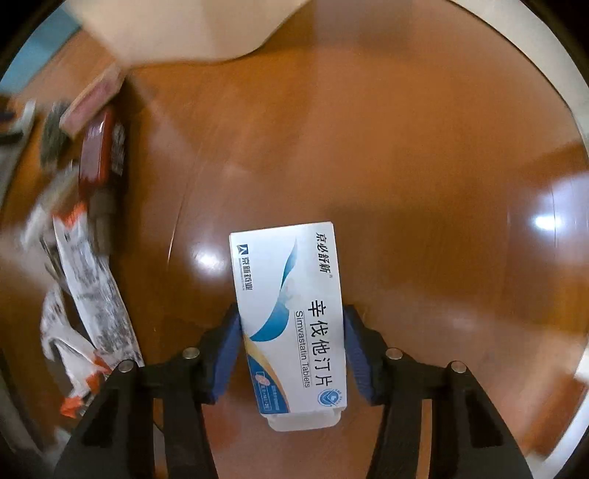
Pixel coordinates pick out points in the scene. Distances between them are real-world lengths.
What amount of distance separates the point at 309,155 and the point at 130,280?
14.1cm

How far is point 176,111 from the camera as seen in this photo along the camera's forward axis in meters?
0.12

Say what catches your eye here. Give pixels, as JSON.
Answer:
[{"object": "red pack", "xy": [97, 154]}]

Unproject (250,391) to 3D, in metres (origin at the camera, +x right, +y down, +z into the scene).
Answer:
(-0.026, 0.086, 0.121)

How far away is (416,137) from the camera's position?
0.12 metres

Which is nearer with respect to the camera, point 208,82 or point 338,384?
point 338,384

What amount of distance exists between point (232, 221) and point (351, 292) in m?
0.08

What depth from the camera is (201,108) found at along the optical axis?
124 millimetres

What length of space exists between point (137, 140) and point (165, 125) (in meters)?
0.03

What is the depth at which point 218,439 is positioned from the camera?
11.9 cm

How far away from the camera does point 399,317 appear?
11.7 centimetres

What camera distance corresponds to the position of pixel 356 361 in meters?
0.09

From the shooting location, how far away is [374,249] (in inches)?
4.60

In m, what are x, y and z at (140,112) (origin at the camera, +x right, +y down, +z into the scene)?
(-0.124, -0.115, 0.127)

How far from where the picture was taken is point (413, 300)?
0.12m

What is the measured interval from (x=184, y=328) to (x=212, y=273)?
0.134 ft
